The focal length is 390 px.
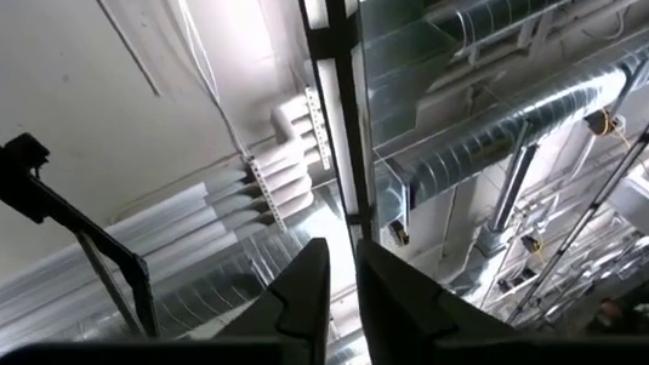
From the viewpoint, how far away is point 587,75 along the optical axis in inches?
124.63

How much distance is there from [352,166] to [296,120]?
59.1 centimetres

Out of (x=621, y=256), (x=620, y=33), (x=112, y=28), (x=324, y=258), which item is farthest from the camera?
(x=621, y=256)

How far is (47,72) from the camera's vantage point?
1756mm

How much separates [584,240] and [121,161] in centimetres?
681.3

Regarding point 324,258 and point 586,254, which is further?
point 586,254

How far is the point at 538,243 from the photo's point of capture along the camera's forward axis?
5920mm

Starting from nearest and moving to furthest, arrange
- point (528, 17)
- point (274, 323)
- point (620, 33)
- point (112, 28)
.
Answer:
point (274, 323) < point (112, 28) < point (528, 17) < point (620, 33)

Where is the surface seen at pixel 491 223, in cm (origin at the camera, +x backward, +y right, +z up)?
(-530.3, 221.7, -54.9)

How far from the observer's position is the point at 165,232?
7.028 ft

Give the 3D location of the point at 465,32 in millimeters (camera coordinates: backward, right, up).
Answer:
(-2115, 741, 794)

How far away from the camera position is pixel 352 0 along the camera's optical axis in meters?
1.27

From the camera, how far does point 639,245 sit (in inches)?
237.98

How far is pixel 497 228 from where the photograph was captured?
5.33 m

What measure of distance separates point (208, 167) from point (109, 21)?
1.00 meters

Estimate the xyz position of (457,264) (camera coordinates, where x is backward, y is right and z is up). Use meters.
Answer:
(-5.842, 1.953, -1.213)

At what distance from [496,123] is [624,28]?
4.729ft

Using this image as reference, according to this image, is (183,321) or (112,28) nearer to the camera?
(112,28)

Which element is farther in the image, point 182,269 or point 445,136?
point 445,136

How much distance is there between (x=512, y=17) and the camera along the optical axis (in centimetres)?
219.8

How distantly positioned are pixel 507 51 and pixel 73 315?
3323 millimetres

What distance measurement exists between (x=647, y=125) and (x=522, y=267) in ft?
9.01

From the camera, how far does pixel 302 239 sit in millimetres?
2915
